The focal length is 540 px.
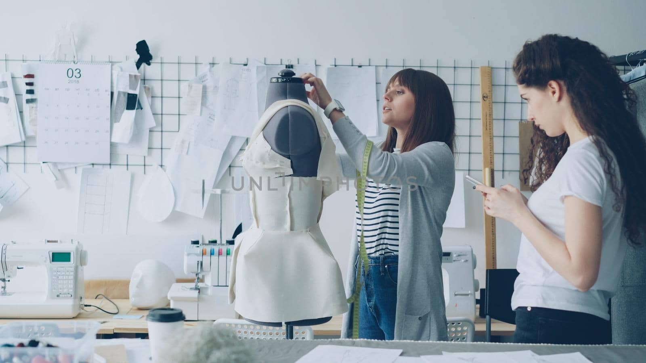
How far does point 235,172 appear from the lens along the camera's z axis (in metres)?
2.86

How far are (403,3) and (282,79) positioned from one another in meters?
1.61

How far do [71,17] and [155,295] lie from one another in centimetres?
149

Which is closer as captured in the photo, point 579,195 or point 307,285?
point 579,195

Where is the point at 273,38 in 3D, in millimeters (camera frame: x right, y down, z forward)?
(-263, -756, 2834)

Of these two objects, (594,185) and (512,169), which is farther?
(512,169)

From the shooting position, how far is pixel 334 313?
1473 millimetres

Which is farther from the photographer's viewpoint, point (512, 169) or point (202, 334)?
point (512, 169)

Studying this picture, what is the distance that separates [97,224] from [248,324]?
4.56ft

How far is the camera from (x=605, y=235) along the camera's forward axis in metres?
1.24

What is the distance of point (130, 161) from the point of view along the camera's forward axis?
2.83 meters

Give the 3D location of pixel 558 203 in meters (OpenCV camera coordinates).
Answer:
(0.54, 0.05, 1.24)

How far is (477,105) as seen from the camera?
9.53ft

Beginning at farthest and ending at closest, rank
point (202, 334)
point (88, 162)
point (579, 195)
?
point (88, 162) > point (579, 195) > point (202, 334)

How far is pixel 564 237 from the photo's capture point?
1234mm

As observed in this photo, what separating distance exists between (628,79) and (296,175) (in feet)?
4.93

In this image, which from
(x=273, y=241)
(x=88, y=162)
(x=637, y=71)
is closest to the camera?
(x=273, y=241)

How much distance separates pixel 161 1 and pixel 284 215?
1.81m

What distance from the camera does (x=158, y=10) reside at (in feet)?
9.16

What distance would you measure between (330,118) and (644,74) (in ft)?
4.26

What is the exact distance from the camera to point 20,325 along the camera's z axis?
44.6 inches

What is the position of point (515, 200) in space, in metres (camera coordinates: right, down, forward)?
(0.48, 0.05, 1.32)

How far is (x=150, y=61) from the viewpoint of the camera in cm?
280
